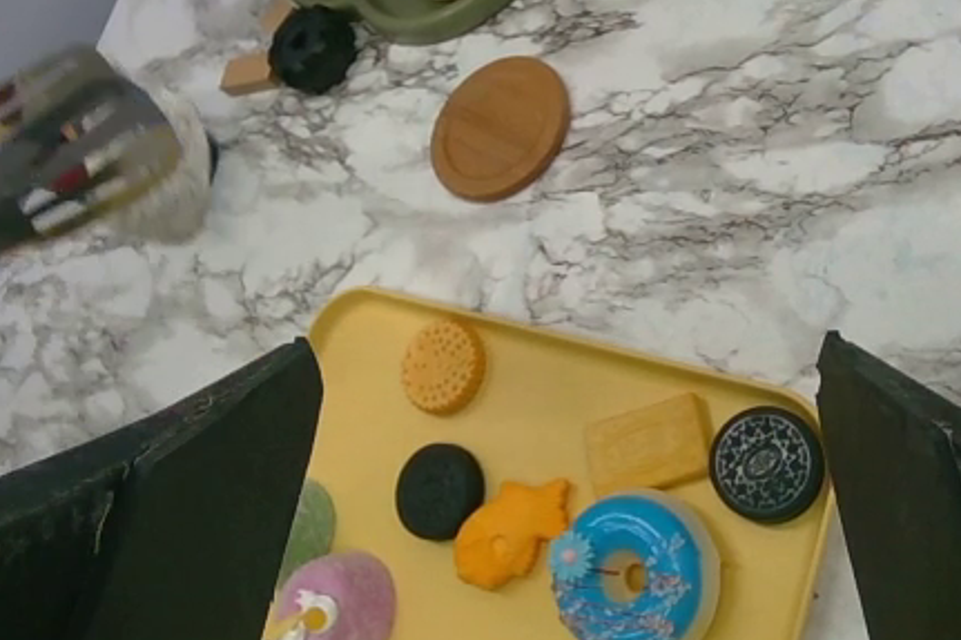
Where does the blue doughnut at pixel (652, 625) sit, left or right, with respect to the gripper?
Right.
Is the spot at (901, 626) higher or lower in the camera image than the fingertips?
Lower.
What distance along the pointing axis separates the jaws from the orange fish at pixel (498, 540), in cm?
Roughly 7.1 cm.
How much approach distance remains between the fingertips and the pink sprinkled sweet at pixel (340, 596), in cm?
Roughly 5.6 cm.
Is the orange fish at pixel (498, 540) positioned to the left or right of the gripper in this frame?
Left.
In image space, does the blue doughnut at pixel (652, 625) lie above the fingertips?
No.
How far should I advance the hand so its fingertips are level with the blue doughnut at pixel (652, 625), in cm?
Roughly 2.2 cm.
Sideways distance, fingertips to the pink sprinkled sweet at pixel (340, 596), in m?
Left: 0.113 m.
